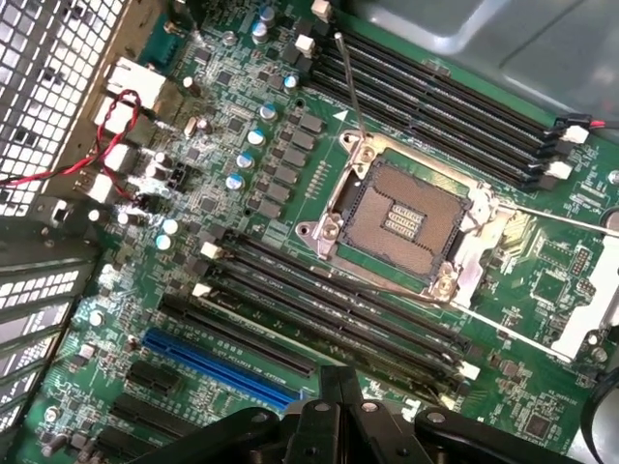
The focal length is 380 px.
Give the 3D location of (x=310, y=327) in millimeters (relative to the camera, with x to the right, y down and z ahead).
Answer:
(1, 50, 209)

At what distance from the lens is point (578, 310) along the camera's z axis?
167 mm

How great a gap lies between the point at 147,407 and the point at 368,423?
0.161m

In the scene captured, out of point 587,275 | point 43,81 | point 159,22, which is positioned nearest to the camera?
point 43,81

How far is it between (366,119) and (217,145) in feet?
0.274

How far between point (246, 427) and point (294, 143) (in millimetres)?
149

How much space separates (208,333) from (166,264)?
1.79 inches

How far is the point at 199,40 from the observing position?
0.208 meters

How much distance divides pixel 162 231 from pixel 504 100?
0.204 meters

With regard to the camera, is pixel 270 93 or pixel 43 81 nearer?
pixel 43 81

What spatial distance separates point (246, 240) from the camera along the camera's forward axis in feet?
0.671

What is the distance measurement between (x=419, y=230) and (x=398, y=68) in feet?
0.294

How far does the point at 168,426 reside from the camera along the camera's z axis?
207 mm

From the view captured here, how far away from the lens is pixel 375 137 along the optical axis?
0.210m

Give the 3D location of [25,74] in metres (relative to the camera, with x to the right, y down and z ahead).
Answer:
(-0.103, -0.059, 0.138)

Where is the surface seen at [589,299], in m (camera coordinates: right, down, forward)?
(0.160, 0.036, 0.214)

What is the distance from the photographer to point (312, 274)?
0.674 feet

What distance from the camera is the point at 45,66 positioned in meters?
0.144

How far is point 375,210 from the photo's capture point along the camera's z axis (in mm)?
209

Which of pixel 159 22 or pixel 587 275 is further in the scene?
pixel 587 275

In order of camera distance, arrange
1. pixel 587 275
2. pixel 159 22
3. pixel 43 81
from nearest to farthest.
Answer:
pixel 43 81 → pixel 159 22 → pixel 587 275

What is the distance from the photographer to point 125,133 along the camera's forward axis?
181 mm

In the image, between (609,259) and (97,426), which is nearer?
(609,259)
